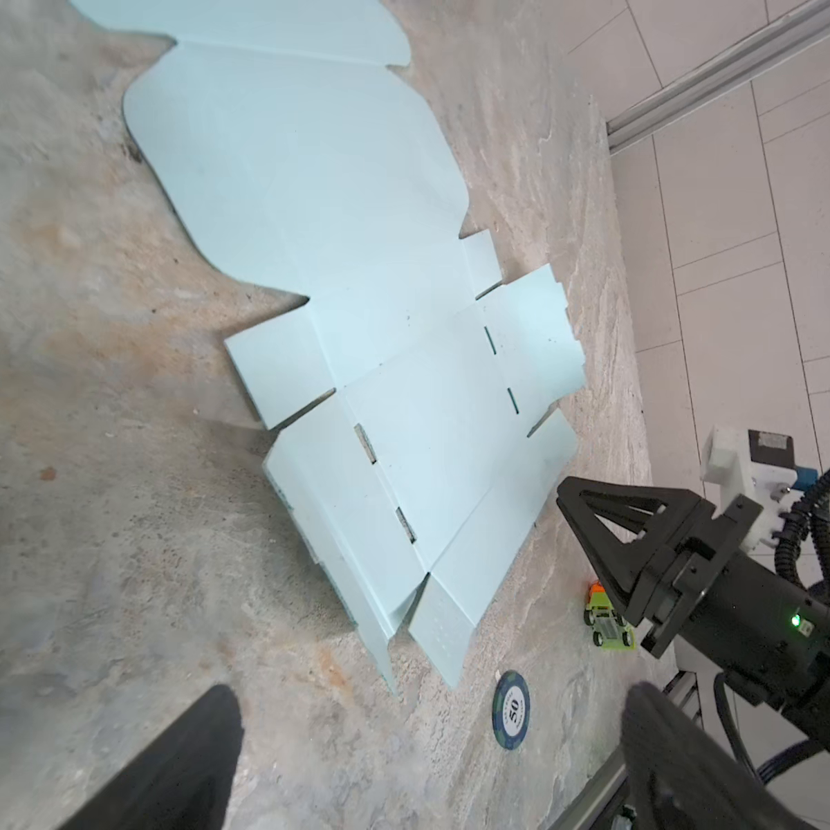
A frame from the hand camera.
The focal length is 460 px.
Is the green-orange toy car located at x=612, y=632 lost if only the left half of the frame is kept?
Yes
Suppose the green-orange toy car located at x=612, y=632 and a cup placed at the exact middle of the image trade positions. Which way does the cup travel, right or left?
Right
